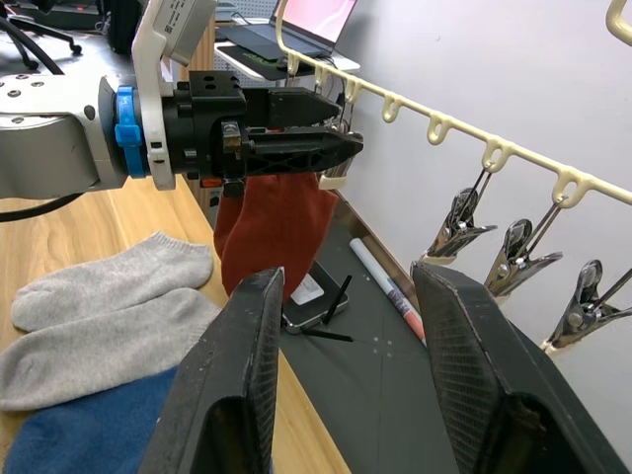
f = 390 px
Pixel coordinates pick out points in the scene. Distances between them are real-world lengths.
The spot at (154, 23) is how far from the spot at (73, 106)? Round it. roughly 6 centimeters
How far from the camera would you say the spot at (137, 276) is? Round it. It's roughly 39 centimeters from the lens.
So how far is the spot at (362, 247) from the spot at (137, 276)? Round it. Best guess: 109 centimeters.
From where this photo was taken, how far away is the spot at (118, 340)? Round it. 33 centimeters or so.
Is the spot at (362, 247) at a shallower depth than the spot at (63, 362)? No.
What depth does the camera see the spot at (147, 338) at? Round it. I'd estimate 34 centimeters.
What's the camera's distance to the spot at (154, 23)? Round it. Maybe 18 centimeters.
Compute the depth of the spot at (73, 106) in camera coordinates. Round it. I'd estimate 18 centimeters.
